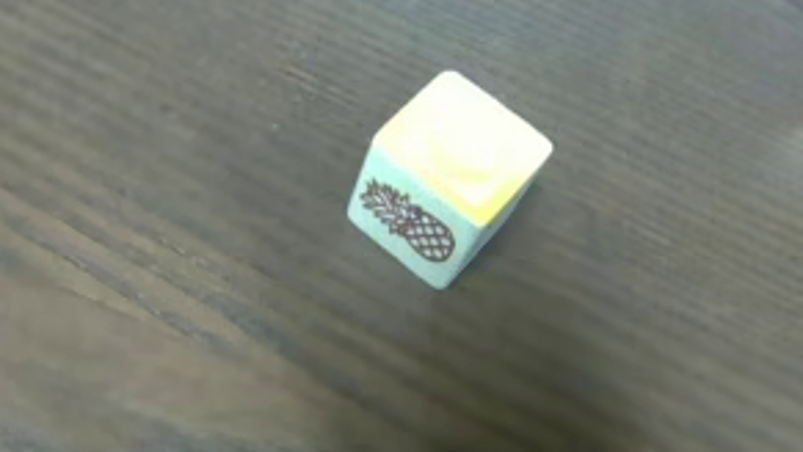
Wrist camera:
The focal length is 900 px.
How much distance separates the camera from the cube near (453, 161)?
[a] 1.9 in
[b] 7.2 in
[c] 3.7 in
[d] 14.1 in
[b] 7.2 in
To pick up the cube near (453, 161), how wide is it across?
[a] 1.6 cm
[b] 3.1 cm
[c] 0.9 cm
[b] 3.1 cm
